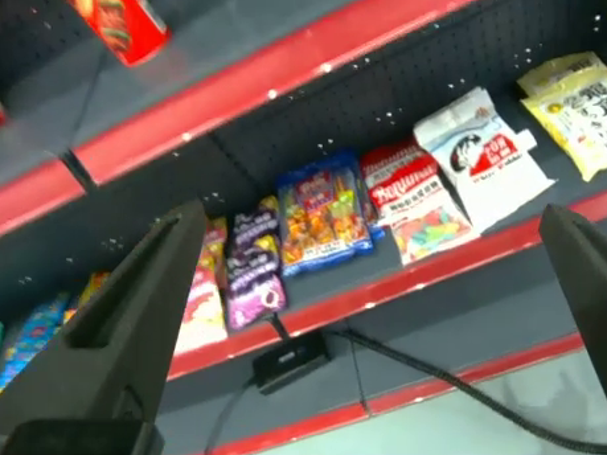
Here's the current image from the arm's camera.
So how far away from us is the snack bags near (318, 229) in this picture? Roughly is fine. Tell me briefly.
Around 76 centimetres.
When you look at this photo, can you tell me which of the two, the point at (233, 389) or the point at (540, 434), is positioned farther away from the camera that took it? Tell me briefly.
The point at (233, 389) lies farther out.
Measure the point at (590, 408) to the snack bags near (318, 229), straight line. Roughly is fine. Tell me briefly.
Roughly 69 centimetres in a straight line.
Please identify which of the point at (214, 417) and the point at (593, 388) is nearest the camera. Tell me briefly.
Should be the point at (593, 388).
